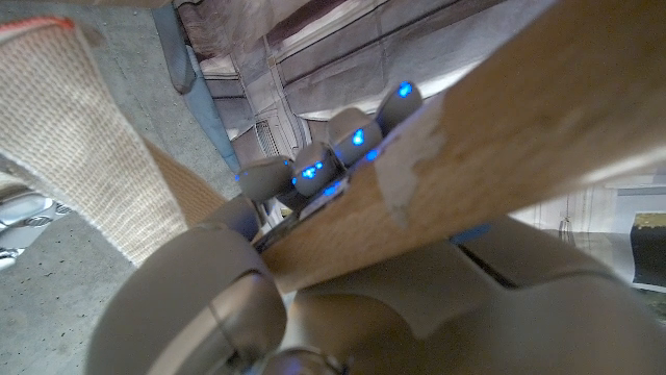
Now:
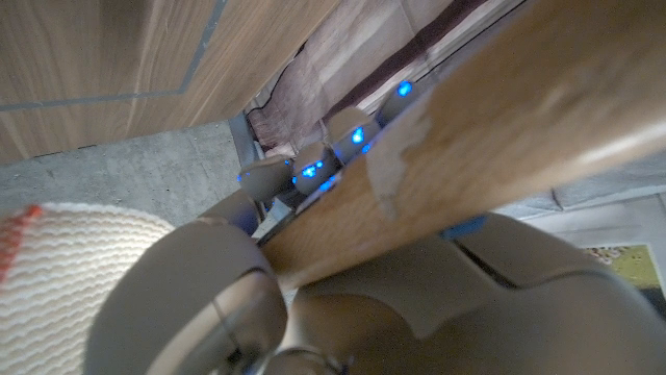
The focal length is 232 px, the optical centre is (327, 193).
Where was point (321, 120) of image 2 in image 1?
[265, 36]
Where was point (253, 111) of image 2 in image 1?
[185, 6]
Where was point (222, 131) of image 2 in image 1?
[143, 22]
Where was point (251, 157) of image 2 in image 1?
[182, 65]
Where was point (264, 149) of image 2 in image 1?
[199, 58]
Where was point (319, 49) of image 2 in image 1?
out of view
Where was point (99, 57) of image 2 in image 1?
out of view
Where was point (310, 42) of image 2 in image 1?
out of view
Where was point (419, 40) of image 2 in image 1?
out of view
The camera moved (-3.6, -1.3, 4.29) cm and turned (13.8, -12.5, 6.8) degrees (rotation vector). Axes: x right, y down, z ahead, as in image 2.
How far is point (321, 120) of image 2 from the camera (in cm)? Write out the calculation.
Match in image 1: (265, 36)
Lens distortion: small, but non-square pixels can throw off triangulation
Depth ≈ 64.9 cm
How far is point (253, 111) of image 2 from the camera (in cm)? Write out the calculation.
Match in image 1: (185, 6)
Lens distortion: small, but non-square pixels can throw off triangulation
Depth ≈ 81.7 cm
